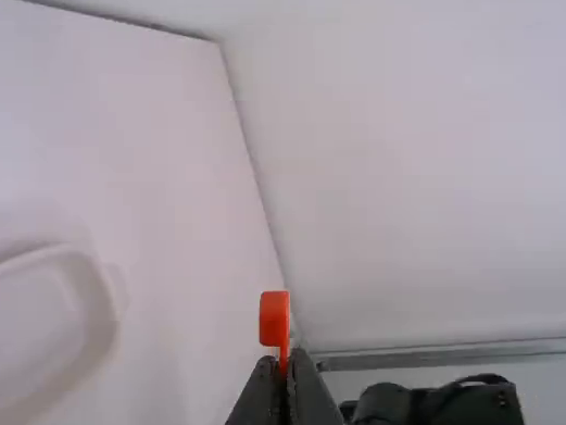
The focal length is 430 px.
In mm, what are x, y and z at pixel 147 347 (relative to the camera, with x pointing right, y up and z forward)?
(-183, -182, 567)

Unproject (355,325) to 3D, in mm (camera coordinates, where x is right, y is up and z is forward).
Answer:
(175, -272, 1015)

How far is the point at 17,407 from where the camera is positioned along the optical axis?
38.9cm

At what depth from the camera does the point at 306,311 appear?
1048 millimetres

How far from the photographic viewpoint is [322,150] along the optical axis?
0.932 m

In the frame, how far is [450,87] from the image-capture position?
2.683 ft

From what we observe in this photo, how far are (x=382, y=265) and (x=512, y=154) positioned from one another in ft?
1.134

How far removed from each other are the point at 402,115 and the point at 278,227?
37.6 cm

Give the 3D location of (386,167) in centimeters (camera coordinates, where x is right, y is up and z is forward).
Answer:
(21.8, 9.4, 89.7)

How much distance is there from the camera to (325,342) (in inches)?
41.57

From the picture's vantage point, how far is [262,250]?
963mm

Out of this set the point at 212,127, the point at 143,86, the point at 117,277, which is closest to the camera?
the point at 117,277

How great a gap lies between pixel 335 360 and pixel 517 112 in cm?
66.3

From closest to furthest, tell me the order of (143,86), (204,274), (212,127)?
1. (143,86)
2. (204,274)
3. (212,127)

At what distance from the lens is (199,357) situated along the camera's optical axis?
0.672 meters

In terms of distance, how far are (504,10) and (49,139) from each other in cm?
76.8

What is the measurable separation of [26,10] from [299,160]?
586 mm

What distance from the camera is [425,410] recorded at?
0.300 metres

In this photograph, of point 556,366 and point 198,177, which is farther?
point 556,366

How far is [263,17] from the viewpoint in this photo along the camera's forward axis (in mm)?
882

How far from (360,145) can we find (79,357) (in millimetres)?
663

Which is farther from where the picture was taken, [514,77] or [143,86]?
[514,77]
